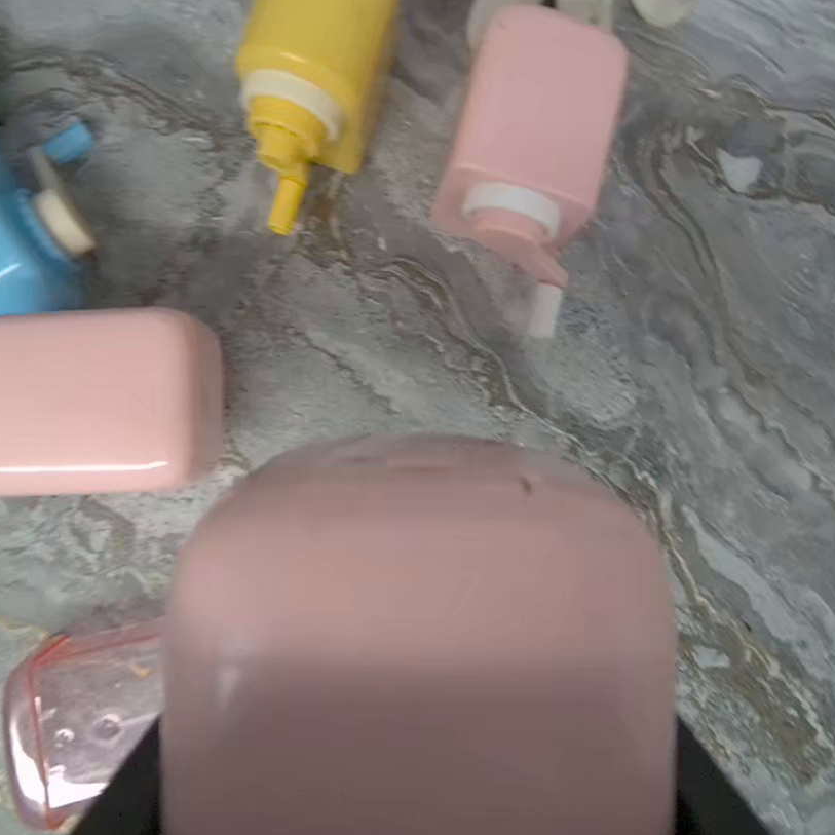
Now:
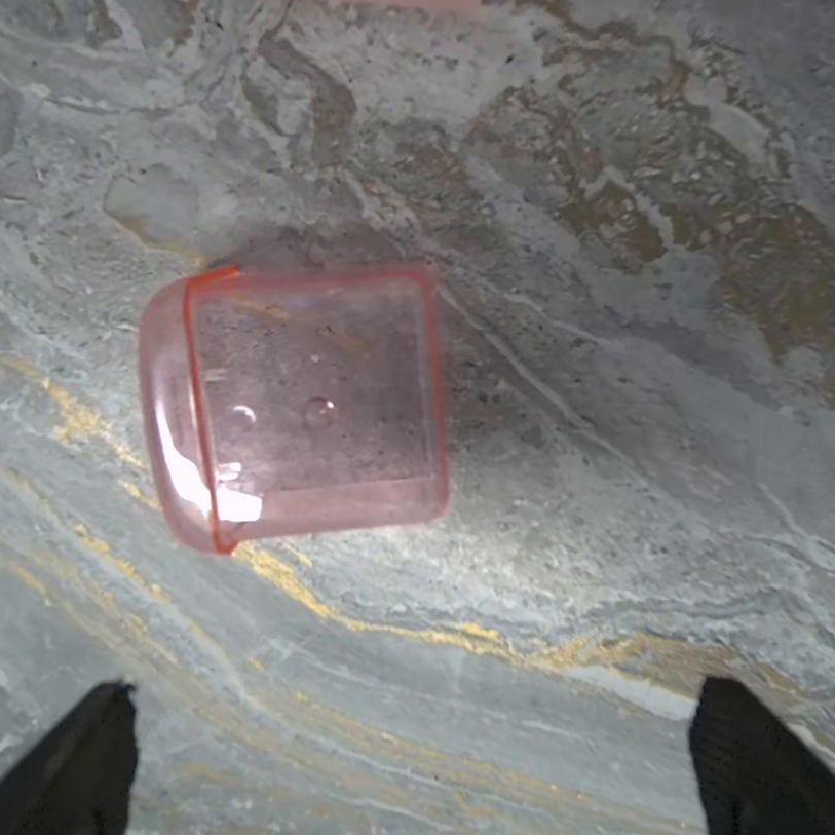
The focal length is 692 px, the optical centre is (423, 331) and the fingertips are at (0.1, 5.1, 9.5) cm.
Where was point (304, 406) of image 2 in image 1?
[103, 723]
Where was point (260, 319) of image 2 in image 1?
[82, 667]
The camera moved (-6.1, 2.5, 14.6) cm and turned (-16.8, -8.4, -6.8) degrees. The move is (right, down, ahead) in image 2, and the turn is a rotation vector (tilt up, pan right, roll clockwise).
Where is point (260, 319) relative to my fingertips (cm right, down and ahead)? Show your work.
In image 1: (82, 667)
Lens distortion: small, but non-square pixels can throw off triangulation
Depth by eye ≈ 16.3 cm
Right of the camera = (x − centre x) × depth / focal length = (260 − 423) × 16.3 / 692 = -3.8 cm
Down from the camera = (y − centre y) × depth / focal length = (319 − 331) × 16.3 / 692 = -0.3 cm
Offset = (right, down, depth) − fingertips = (-3.8, -0.3, 16.3) − (0.1, 5.1, 9.5) = (-3.9, -5.4, 6.8) cm
Is that point where the fingertips would close? no
